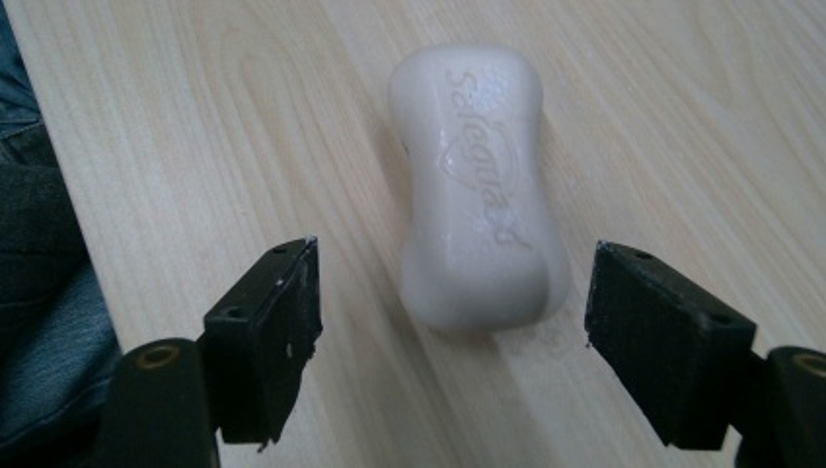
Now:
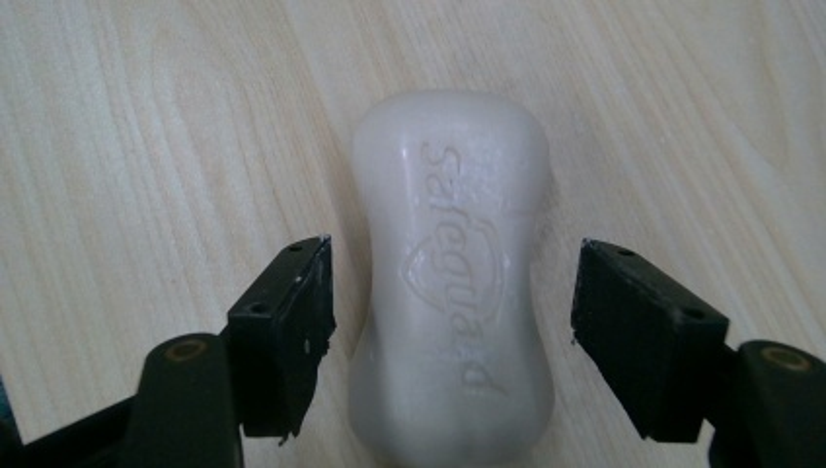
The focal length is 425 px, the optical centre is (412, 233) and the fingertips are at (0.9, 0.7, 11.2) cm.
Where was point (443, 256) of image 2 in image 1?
[470, 149]
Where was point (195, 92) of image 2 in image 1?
[257, 71]
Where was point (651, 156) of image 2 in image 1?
[623, 101]
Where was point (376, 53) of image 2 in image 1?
[397, 35]
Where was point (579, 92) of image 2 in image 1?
[559, 56]
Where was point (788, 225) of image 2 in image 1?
[742, 148]
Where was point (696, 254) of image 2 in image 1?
[672, 174]
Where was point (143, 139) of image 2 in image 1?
[218, 112]
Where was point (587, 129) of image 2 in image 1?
[569, 83]
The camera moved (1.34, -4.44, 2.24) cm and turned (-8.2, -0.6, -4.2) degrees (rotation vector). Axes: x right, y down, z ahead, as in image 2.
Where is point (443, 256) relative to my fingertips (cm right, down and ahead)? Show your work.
In image 1: (470, 149)
Lens distortion: small
Corrected for the turn = (470, 149) rotated by (8.2, 0.6, 4.2) degrees = (485, 88)
Parallax in y = 88 - 256 = -168 px
Pixels from centre = 88 - 233 = -145 px
Depth = (focal length * move down - pixels from centre * move ahead) / parallax = (425 * (-4.44) - (-145) * 2.24) / (-168) = (-1887 - (-324.8)) / (-168) = -1562.2 / (-168) = 9.3 cm
Right of the camera = (x - centre x) * depth / focal length = (443 - 412) * 9.3 / 425 = 0.7 cm
Down from the camera = (y - centre y) * depth / focal length = (256 - 233) * 9.3 / 425 = 0.5 cm
Offset = (right, down, depth) - fingertips = (0.7, 0.5, 9.3) - (0.9, 0.7, 11.2) = (-0.2, -0.2, -1.9) cm
Would closing now pinch that exact spot? yes
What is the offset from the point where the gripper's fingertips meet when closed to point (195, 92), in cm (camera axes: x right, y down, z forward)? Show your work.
In image 1: (257, 71)
Lens distortion: small
Corrected for the turn = (257, 71) rotated by (8.2, 0.6, 4.2) degrees = (267, -14)
Parallax in y = -14 - 92 = -106 px
Pixels from centre = -14 - 233 = -247 px
Depth = (focal length * move down - pixels from centre * move ahead) / parallax = (425 * (-4.44) - (-247) * 2.24) / (-106) = (-1887 - (-553.28)) / (-106) = -1333.72 / (-106) = 12.6 cm
Right of the camera = (x - centre x) * depth / focal length = (195 - 412) * 12.6 / 425 = -6.4 cm
Down from the camera = (y - centre y) * depth / focal length = (92 - 233) * 12.6 / 425 = -4.2 cm
Offset = (right, down, depth) - fingertips = (-6.4, -4.2, 12.6) - (0.9, 0.7, 11.2) = (-7.3, -4.9, 1.4) cm
Would closing now pinch that exact spot? no
